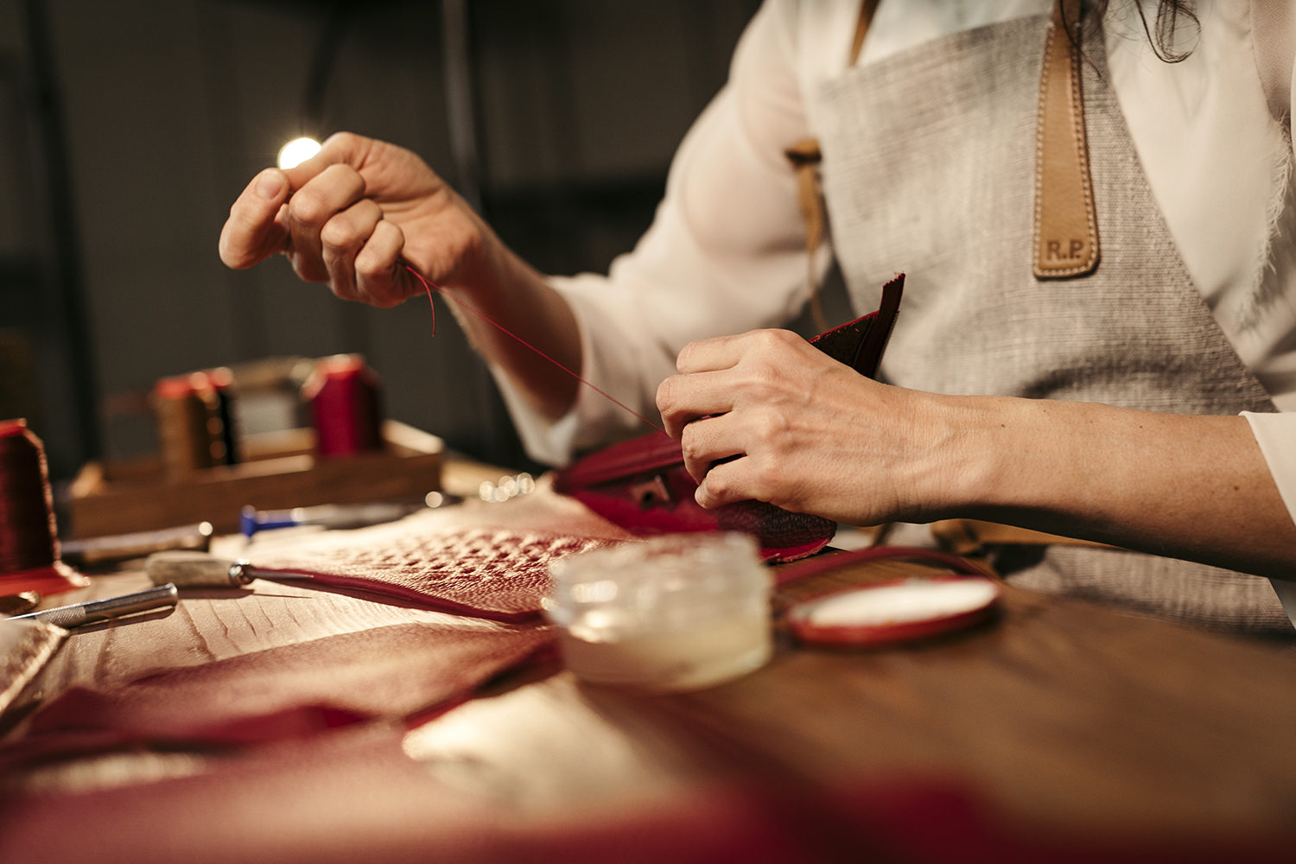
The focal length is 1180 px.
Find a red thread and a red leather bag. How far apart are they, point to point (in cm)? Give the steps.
Red thread: at (516, 337), depth ≈ 62.1 cm
Red leather bag: at (670, 488), depth ≈ 50.8 cm
Offset across the image ≈ 10.9 cm
Depth offset = 62.1 - 50.8 = 11.3 cm
Straight-line distance = √(offset across the image² + depth offset²) = √(10.9² + 11.3²) = 15.7 cm
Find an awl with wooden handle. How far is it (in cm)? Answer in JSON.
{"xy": [206, 570], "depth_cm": 47.9}
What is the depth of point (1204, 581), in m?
0.53
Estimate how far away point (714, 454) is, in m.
0.45
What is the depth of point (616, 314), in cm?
75.1
